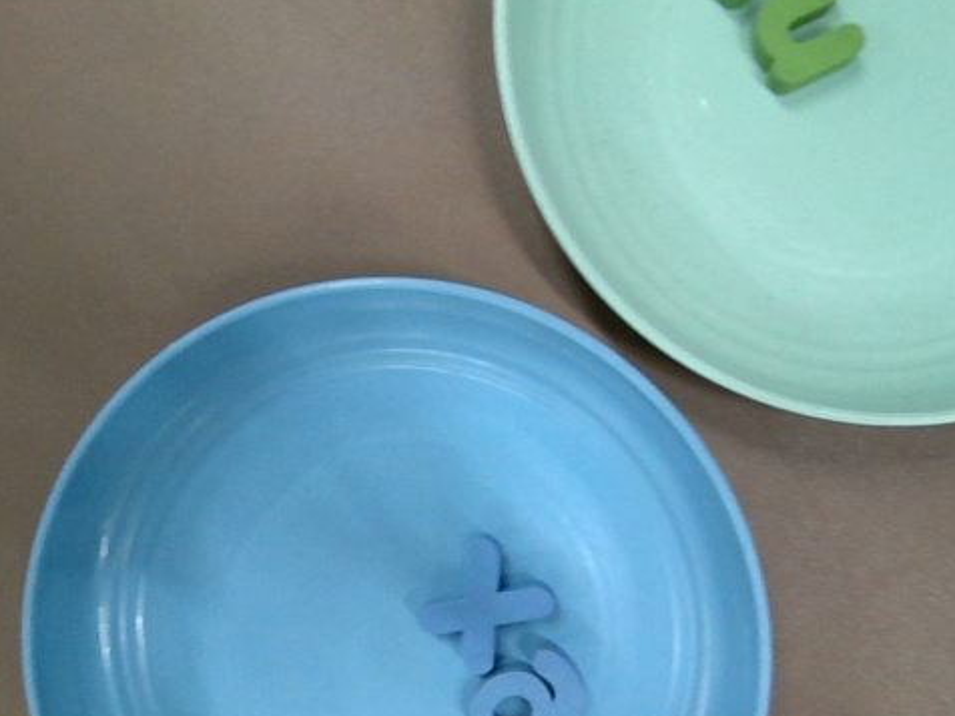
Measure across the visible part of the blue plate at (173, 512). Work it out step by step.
Physical size ≈ 20.0 cm
Edges: (23, 616), (769, 616)
Size in the image = 769 - 23 = 746 px
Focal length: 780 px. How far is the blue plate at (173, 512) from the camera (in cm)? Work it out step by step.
Depth = focal length * physical size / size in the image = 780 * 20.0 / 746 = 20.9 cm
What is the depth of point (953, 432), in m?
0.222
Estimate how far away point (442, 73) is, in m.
0.221
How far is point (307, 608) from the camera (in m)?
0.233
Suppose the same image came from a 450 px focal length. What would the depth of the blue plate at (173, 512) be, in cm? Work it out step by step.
Depth = focal length * physical size / size in the image = 450 * 20.0 / 746 = 12.1 cm
